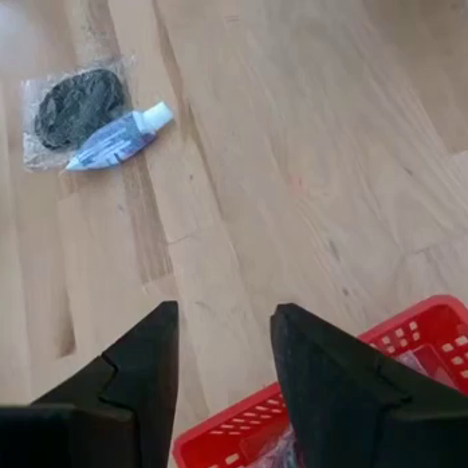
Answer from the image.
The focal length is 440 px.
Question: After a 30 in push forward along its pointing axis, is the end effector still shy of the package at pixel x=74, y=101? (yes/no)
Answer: No

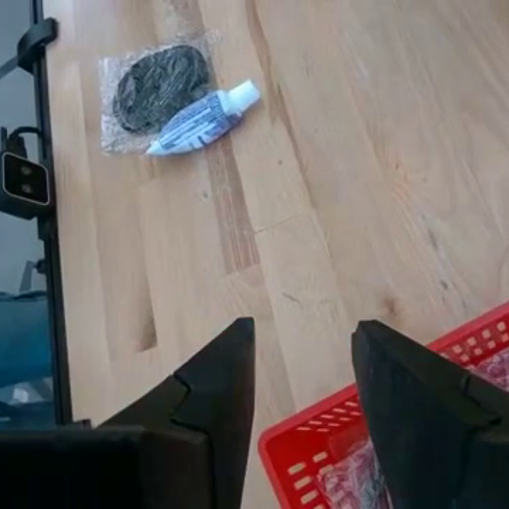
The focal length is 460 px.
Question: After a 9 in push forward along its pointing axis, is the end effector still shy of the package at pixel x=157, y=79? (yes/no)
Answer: Yes

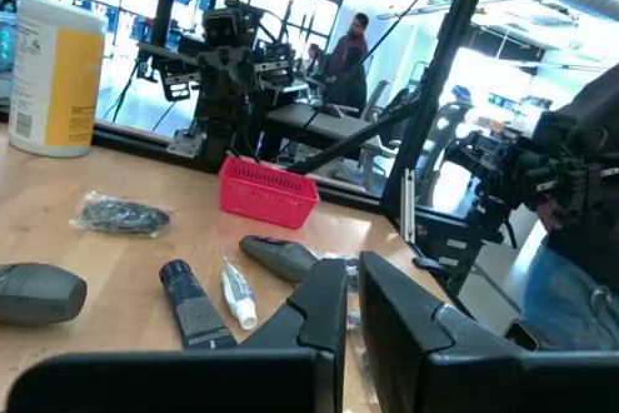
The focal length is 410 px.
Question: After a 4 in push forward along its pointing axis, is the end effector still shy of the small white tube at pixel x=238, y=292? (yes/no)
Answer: Yes

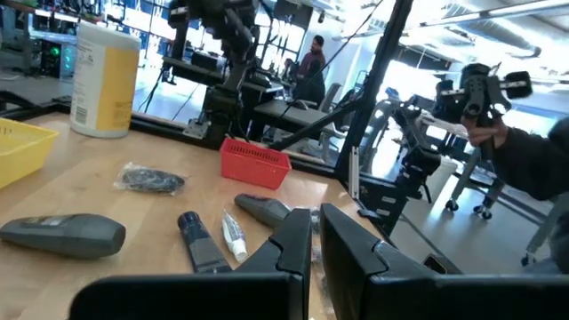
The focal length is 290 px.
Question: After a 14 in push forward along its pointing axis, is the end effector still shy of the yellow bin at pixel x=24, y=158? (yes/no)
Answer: No

